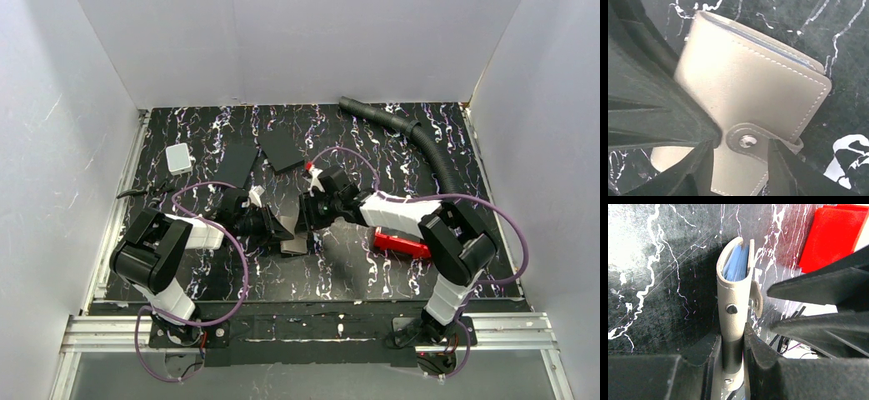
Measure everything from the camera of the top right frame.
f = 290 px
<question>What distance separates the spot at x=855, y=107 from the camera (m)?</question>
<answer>Approximately 0.150 m.</answer>
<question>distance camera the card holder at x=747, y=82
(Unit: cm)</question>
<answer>Approximately 15.1 cm.</answer>
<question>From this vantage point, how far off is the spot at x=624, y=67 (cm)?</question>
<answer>Approximately 14.2 cm.</answer>
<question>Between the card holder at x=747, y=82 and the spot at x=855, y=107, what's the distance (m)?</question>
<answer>Approximately 0.058 m.</answer>
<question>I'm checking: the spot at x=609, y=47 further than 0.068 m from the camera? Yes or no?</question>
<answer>Yes.</answer>
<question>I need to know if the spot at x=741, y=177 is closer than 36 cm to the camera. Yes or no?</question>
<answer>Yes.</answer>
